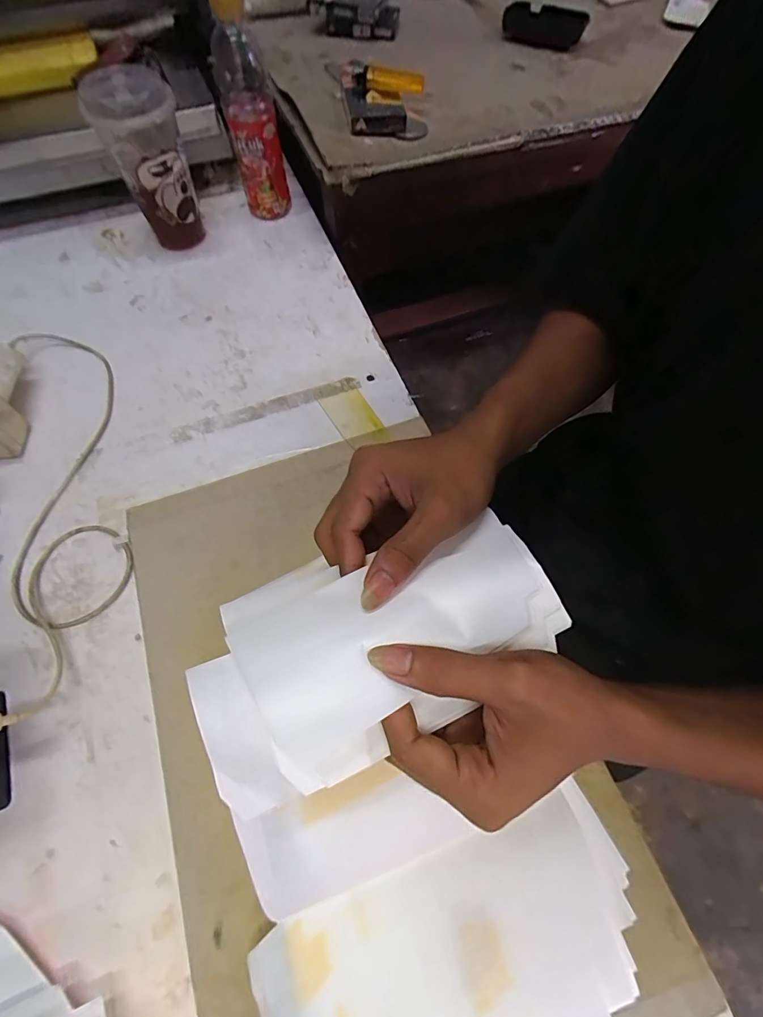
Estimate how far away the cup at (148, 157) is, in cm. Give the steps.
Edges: (99, 67), (203, 240)
True size ≈ 22.2 cm
Size in the image = √((203 − 99)² + (240 − 67)²) = 202 px
Focal length ≈ 450 px
Depth = focal length × true size / size in the image = 450 × 22.2 / 202 = 49.5 cm
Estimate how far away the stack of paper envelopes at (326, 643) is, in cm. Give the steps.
Edges: (202, 735), (540, 565)
True size ≈ 20.3 cm
Size in the image = √((540 − 202)² + (735 − 565)²) = 378 px
Depth = focal length × true size / size in the image = 450 × 20.3 / 378 = 24.2 cm
